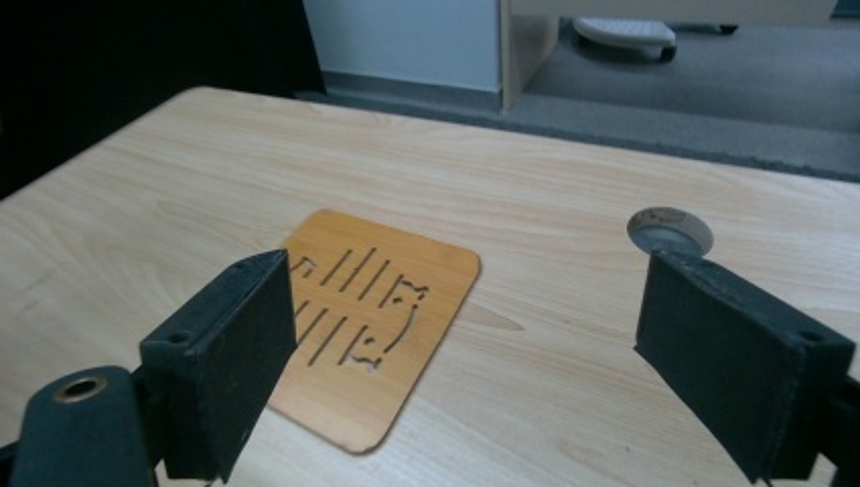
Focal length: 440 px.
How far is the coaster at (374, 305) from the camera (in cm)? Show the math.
Actual size ≈ 13.9 cm
Opposite edges: (294, 421), (397, 229)
Size in pixels = √((397 − 294)² + (421 − 229)²) = 218 px
Depth = focal length × actual size ÷ size in pixels = 440 × 13.9 ÷ 218 = 28.1 cm
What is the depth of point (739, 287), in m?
0.074
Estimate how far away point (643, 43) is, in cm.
160.6
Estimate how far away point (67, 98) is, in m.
1.163
